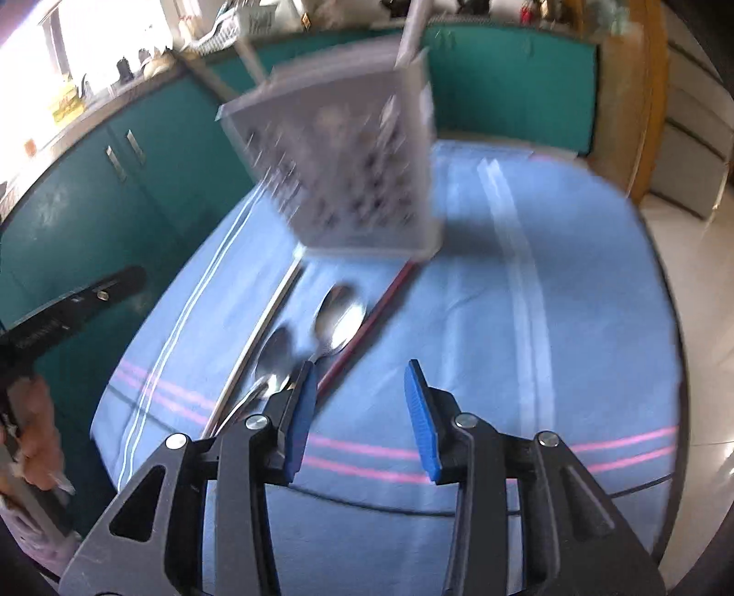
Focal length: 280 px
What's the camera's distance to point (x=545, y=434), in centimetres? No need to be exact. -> 6 cm
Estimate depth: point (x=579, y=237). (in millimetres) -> 210 mm
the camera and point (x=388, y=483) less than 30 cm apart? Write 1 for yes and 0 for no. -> 1
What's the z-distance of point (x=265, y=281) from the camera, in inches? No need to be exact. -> 10 in
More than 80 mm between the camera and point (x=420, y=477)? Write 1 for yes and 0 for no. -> 1
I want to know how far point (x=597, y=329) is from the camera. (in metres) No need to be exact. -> 0.16 m
